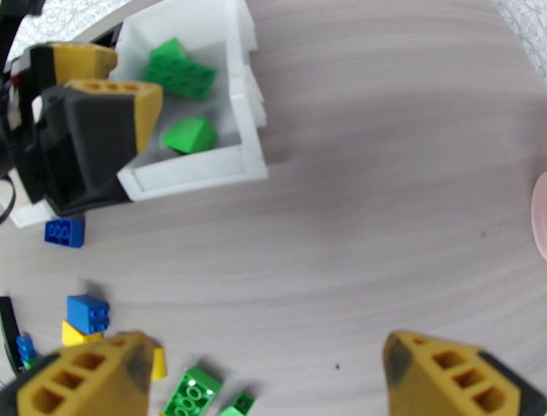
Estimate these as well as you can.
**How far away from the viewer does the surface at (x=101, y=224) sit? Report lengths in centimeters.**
I'd say 26.6 cm.

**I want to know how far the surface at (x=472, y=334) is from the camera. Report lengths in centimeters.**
It's roughly 17.6 cm from the lens.

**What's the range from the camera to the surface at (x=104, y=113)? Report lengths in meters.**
The surface at (x=104, y=113) sits about 0.108 m away.

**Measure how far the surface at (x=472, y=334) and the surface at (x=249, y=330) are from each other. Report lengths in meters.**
0.192 m

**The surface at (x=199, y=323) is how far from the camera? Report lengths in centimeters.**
Close to 22.7 cm.

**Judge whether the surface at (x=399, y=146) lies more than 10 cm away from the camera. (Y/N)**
Y

